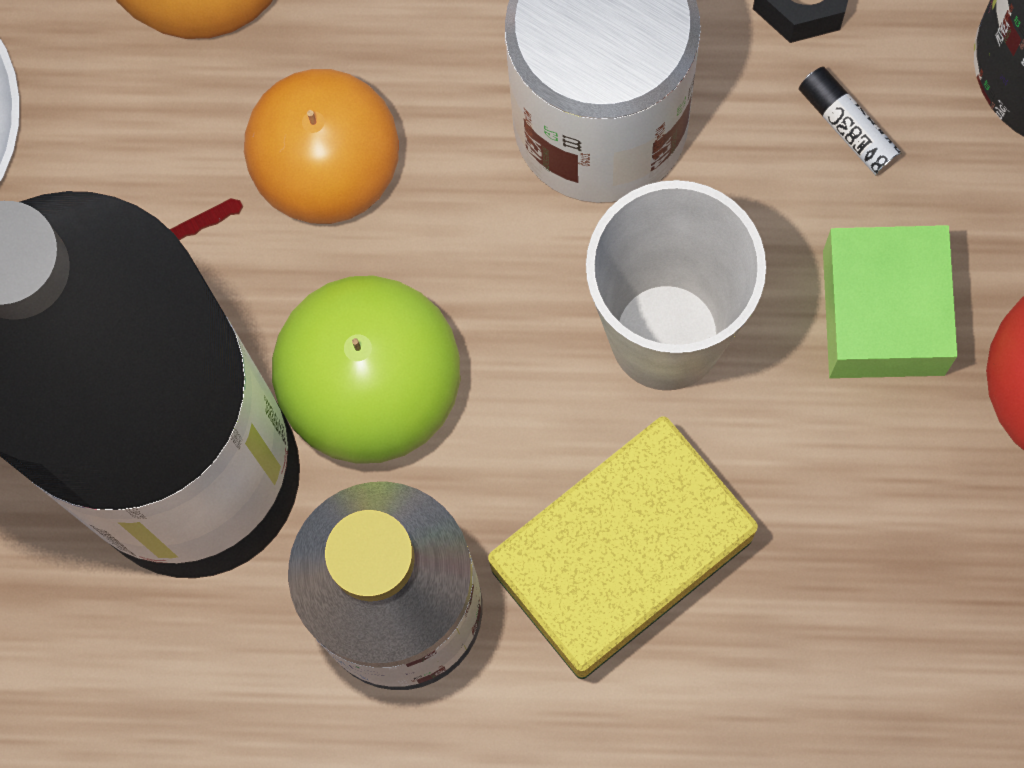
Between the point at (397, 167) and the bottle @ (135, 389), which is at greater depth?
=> the point at (397, 167)
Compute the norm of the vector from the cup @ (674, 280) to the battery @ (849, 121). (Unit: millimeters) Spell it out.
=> one hundred millimetres
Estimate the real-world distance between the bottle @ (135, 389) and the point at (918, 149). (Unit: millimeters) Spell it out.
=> four hundred five millimetres
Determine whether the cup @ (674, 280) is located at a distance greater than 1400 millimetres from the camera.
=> no
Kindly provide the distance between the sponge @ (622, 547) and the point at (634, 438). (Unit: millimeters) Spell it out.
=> forty-four millimetres
